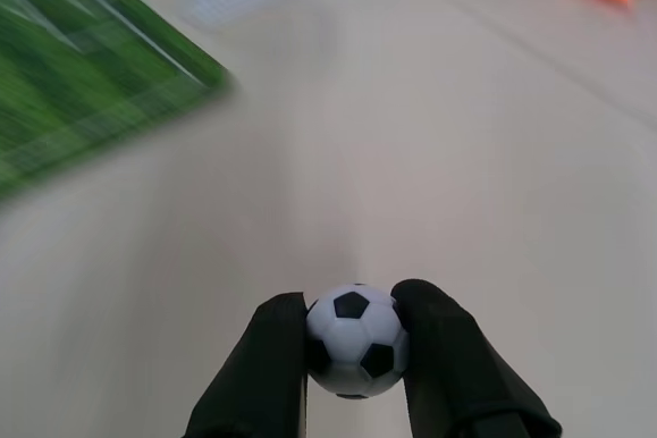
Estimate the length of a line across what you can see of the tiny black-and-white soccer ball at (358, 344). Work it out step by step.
Actual size: about 2.1 cm
Opposite edges: (358, 284), (358, 397)
Apparent size = 397 - 284 = 113 px
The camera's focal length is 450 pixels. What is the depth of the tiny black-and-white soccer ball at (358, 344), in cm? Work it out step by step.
Distance = focal length * actual size / apparent size = 450 * 2.1 / 113 = 8.4 cm
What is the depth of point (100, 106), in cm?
19.3
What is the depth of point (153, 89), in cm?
20.4
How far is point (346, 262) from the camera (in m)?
0.170
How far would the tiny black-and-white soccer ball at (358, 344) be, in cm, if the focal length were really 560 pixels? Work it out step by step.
Distance = focal length * actual size / apparent size = 560 * 2.1 / 113 = 10.4 cm
